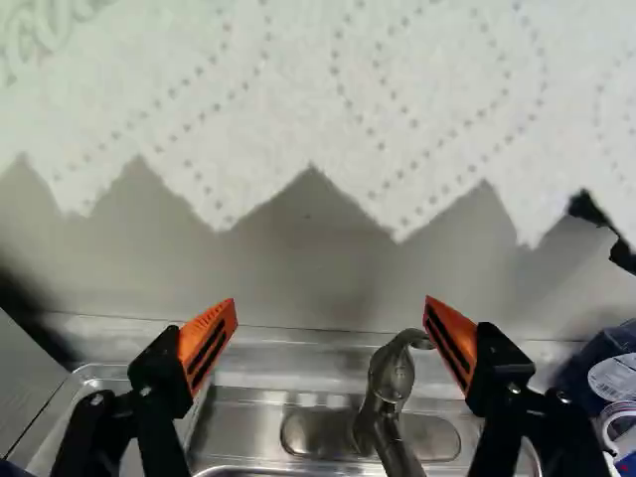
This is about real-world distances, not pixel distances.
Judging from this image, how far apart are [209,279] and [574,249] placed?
0.471 meters

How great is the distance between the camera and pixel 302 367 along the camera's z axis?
1.305ft

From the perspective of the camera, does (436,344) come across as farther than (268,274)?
No

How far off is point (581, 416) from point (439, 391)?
37.1cm

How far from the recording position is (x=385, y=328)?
0.380 m

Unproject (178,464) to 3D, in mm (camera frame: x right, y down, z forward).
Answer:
(-50, 73, 79)

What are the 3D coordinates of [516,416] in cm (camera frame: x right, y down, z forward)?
(7.5, 6.7, 9.2)

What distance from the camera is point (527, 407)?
98 millimetres

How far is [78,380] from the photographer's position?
37.5 centimetres

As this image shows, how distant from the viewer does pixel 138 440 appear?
0.281 feet

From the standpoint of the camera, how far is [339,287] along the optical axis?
0.330 meters

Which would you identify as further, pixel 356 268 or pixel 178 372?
pixel 356 268

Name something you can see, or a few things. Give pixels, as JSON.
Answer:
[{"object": "white paper towel", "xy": [298, 98]}]

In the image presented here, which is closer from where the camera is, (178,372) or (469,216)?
(178,372)

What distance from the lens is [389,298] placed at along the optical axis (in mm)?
340

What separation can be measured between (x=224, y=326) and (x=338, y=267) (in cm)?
17.1

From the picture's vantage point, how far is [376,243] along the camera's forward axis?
286mm

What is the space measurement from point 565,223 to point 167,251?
478mm
